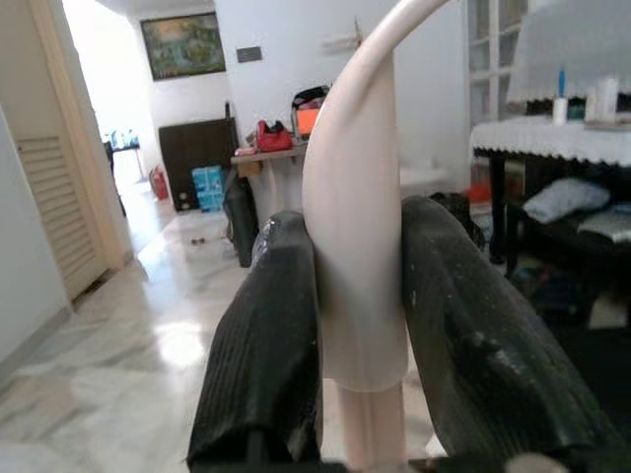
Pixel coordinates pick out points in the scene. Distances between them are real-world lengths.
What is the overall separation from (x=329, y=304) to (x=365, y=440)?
1.87 inches

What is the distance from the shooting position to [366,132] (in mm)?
75

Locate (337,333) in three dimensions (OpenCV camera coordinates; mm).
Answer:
(5, 24, 90)

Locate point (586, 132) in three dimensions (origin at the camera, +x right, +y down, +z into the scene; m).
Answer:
(0.826, -0.296, 1.211)

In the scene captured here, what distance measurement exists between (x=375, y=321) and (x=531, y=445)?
3.9 cm

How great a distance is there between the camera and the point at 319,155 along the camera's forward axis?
7.7cm

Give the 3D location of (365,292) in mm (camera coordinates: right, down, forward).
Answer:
(10, 13, 84)

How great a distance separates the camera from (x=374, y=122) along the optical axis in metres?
0.075

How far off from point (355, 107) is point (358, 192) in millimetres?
16

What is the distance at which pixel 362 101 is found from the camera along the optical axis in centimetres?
7.2

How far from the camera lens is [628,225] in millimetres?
1044

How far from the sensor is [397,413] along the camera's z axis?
113 mm

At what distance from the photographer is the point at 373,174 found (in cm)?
7.9

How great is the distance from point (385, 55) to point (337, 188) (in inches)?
0.99

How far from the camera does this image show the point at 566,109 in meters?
1.369

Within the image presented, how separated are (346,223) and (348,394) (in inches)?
2.15

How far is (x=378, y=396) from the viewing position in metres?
0.100
